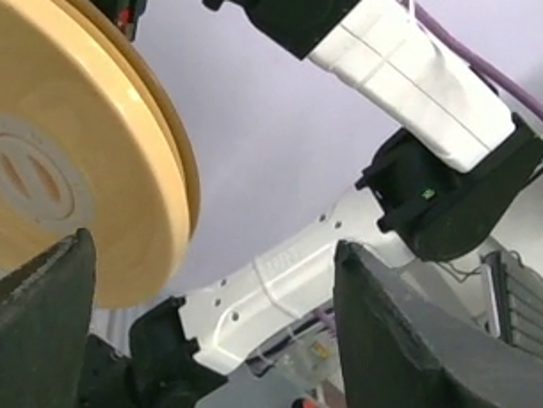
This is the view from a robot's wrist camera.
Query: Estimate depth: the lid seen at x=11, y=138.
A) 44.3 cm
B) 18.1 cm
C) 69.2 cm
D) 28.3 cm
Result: B
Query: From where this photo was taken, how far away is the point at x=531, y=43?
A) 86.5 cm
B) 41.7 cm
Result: A
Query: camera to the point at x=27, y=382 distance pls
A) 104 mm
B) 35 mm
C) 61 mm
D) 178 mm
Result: A
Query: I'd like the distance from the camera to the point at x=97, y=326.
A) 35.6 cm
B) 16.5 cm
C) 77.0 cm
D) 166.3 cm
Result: C
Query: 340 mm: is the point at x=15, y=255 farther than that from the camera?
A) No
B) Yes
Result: A
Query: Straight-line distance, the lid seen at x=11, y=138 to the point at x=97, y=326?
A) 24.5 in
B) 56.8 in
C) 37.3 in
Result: A
